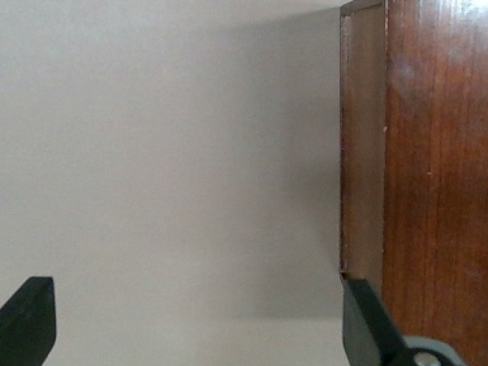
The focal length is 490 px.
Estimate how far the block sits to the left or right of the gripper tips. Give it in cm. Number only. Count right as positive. 21.6
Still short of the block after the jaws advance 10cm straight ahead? Yes.
